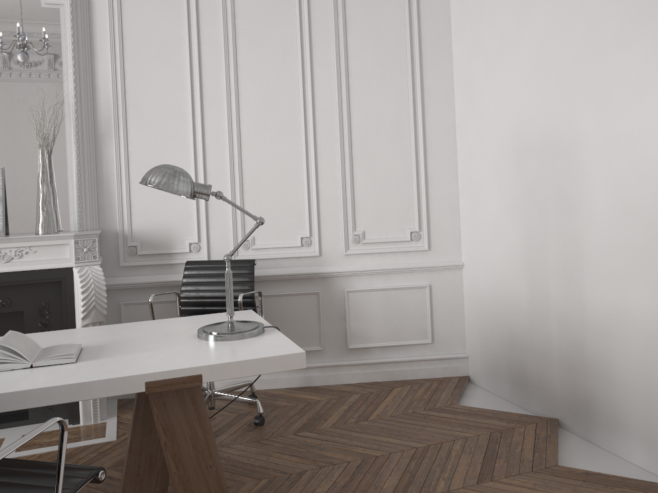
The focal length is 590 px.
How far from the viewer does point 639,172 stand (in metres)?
2.66

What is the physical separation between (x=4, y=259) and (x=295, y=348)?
2.18m

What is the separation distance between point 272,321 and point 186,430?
79.9 inches

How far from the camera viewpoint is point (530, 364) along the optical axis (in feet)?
11.6

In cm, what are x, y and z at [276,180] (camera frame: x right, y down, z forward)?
(-36, -45, 401)

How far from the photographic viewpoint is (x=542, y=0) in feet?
10.3

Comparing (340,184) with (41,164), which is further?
(340,184)

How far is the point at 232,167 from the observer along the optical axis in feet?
13.0

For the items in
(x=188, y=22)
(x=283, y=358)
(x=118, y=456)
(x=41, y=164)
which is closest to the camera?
(x=283, y=358)

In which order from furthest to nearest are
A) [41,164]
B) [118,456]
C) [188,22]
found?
[188,22] > [41,164] > [118,456]

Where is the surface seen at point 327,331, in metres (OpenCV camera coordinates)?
(-0.01, 0.58, 4.11)

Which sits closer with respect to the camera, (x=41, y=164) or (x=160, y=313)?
(x=41, y=164)

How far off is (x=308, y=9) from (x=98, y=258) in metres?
2.14

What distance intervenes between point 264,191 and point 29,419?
1997 mm

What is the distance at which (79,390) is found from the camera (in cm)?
186

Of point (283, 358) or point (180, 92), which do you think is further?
point (180, 92)

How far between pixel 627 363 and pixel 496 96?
5.58ft

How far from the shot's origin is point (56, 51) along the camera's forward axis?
3.75 meters

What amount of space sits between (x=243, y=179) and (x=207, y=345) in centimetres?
194

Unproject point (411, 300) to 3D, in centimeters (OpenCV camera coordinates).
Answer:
(58, 37, 413)

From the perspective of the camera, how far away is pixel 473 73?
12.5 feet

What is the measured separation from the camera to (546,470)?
2.76m

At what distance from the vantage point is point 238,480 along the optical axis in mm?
2812
